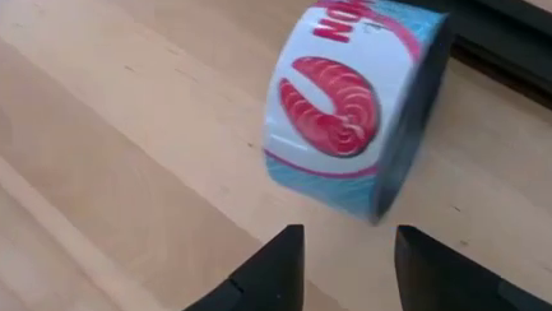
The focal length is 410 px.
Question: Of the surface at (50, 156) and the surface at (159, 264), which is a longer way from the camera? Format: JSON
Answer: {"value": "surface at (50, 156)"}

Question: Compute the depth of the surface at (144, 128) in camera coordinates. In m, please. Format: JSON
Answer: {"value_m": 0.196}

Question: Quick one: depth of the red fish label (m)? Format: JSON
Answer: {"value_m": 0.099}

